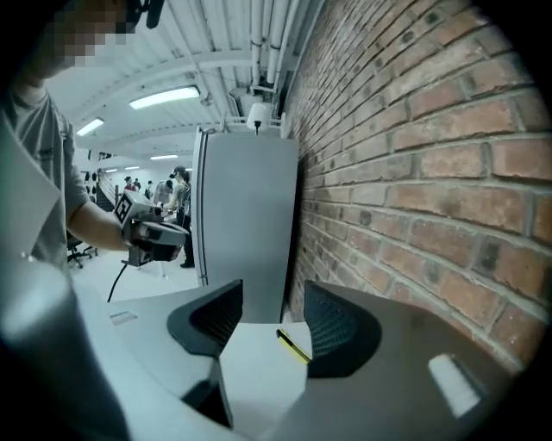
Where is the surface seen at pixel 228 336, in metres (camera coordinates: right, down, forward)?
(-0.033, 0.080, 0.068)

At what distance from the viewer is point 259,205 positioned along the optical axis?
0.667m

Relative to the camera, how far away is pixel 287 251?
74.3 centimetres

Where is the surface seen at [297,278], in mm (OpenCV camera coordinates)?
(126, 373, 769)

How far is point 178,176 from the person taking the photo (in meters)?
1.265

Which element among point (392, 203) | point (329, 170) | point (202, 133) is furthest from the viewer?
point (202, 133)

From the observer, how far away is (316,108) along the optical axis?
541mm

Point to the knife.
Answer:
(294, 345)

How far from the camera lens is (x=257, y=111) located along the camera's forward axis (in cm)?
77.9

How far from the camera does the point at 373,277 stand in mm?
245

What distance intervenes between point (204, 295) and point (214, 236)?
0.663 metres

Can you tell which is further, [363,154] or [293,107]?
[293,107]

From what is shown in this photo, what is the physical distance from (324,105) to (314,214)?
51.6cm

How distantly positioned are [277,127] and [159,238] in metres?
1.307

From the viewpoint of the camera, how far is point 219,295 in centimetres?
6.8

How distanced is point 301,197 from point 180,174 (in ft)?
4.637

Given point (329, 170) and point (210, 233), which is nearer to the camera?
point (329, 170)

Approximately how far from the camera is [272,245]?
2.362ft
